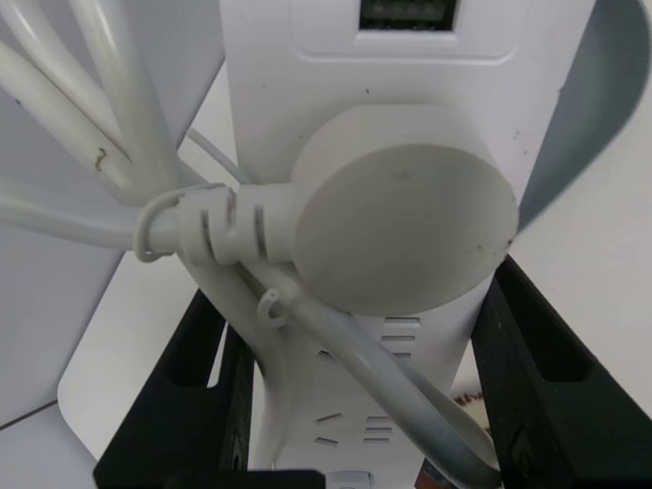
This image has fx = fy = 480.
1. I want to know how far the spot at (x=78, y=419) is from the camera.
around 410 mm
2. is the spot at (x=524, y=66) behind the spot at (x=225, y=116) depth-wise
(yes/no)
no
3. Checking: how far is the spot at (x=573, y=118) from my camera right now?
around 220 mm
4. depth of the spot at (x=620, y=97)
around 212 mm
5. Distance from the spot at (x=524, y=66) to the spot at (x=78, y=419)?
around 451 mm
